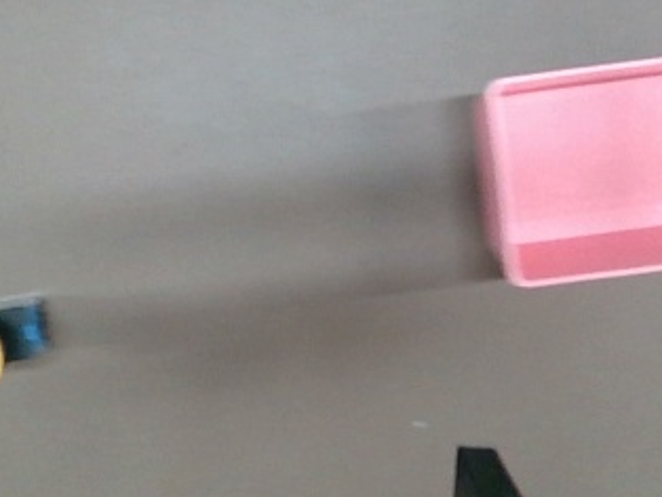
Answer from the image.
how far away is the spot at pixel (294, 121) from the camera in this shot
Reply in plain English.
The depth of the spot at pixel (294, 121) is 48 centimeters.
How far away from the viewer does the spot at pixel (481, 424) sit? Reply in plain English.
From where the picture was taken, the spot at pixel (481, 424) is about 52 centimeters away.
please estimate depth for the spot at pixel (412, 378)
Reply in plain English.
The depth of the spot at pixel (412, 378) is 51 centimeters.
